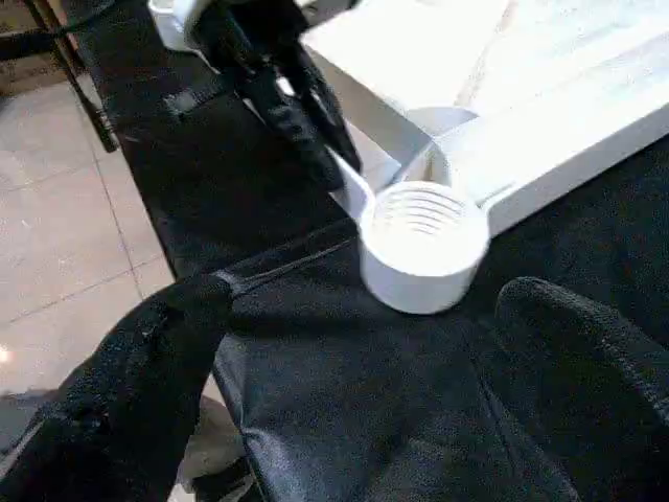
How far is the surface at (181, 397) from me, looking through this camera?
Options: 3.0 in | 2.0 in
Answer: 3.0 in
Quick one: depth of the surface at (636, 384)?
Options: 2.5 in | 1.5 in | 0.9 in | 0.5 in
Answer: 2.5 in
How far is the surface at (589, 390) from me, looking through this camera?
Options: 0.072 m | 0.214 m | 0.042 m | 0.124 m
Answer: 0.072 m
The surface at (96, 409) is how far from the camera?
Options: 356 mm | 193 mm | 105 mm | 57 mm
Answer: 57 mm
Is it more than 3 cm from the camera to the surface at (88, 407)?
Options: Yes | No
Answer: Yes
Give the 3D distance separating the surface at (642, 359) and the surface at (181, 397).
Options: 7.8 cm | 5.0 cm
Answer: 7.8 cm
